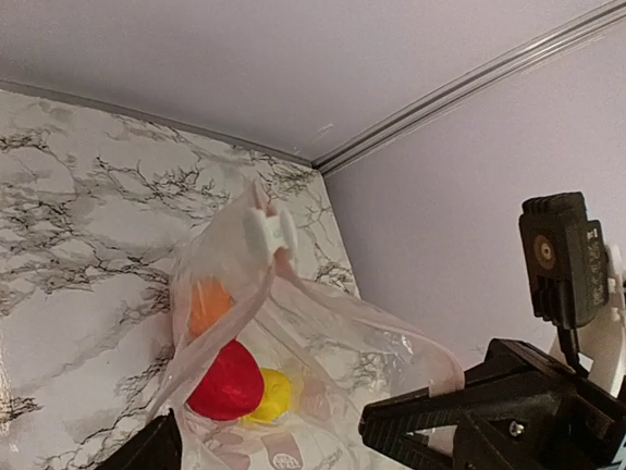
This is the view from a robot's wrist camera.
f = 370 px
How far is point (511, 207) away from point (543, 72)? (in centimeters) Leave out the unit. 26.1
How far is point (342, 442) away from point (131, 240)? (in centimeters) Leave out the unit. 39.9
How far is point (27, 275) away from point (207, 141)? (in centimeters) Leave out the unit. 32.4
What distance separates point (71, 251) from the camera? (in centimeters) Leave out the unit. 29.8
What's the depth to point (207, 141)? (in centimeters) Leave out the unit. 51.3
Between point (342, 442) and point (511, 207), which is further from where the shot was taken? point (511, 207)
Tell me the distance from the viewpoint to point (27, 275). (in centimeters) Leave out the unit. 25.5
